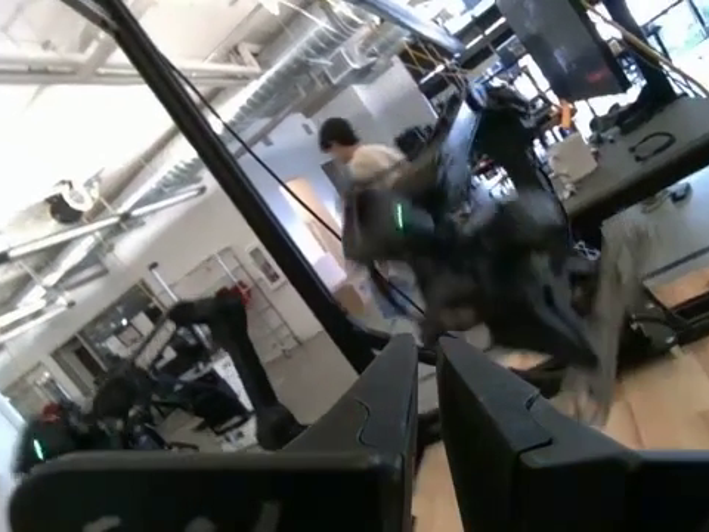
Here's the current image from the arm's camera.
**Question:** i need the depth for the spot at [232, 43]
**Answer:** About 4.39 m.

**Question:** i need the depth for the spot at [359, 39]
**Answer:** About 4.87 m.

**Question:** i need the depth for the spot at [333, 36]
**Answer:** About 4.71 m.

